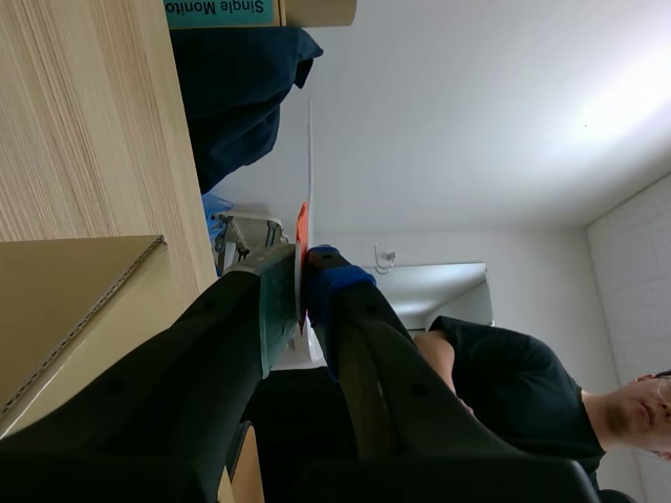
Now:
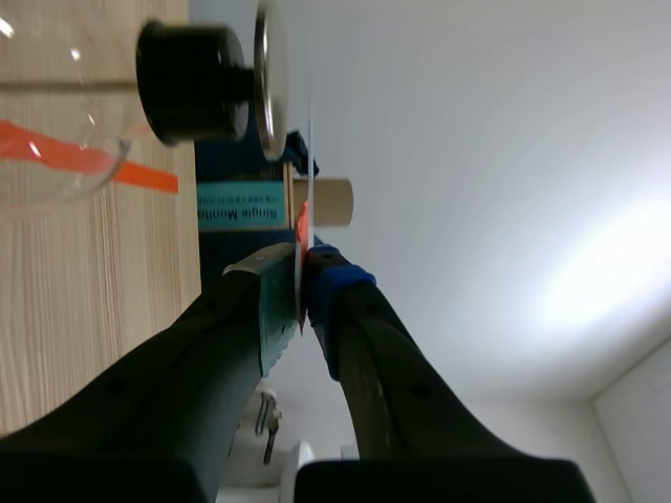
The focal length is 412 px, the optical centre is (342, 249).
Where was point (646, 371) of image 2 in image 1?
[646, 200]
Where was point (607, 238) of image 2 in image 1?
[647, 51]
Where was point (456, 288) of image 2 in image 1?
[467, 112]
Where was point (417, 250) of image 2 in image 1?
[428, 68]
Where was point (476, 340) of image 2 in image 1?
[481, 168]
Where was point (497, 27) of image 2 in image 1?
out of view
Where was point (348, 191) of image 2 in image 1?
out of view
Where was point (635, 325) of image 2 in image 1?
[649, 153]
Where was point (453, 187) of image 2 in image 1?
out of view
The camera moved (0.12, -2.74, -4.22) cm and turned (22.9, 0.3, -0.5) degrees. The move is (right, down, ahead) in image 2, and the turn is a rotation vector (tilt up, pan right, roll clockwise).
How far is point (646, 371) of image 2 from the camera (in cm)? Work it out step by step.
In image 1: (646, 200)
Lens distortion: small
Corrected for the turn = (646, 200) rotated by (-22.9, -0.3, 0.5) degrees = (653, 371)
Parallax in x = 653 - 646 = 7 px, too small to triangulate
Estimated depth: about 194.2 cm
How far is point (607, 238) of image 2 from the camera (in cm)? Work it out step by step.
In image 1: (647, 51)
Lens distortion: too large to triangulate
Estimated depth: about 132.6 cm
